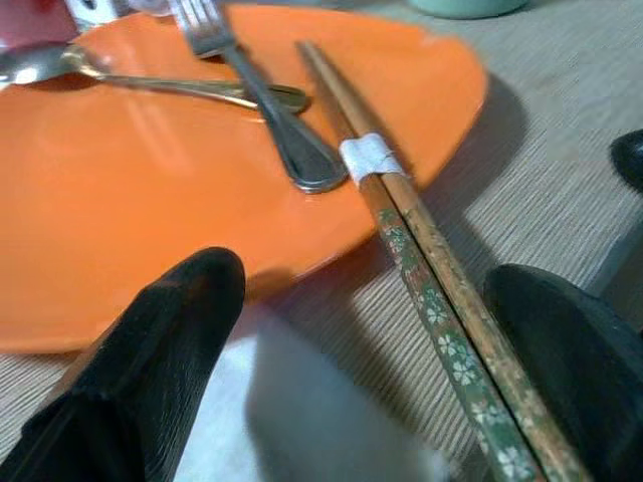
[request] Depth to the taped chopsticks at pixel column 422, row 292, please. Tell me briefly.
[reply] The depth is 9.1cm.
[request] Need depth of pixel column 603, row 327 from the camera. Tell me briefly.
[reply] Depth: 6.7cm.
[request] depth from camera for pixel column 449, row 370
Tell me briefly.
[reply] About 7.9cm.
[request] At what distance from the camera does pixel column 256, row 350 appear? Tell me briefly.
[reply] I'd say 11.1cm.
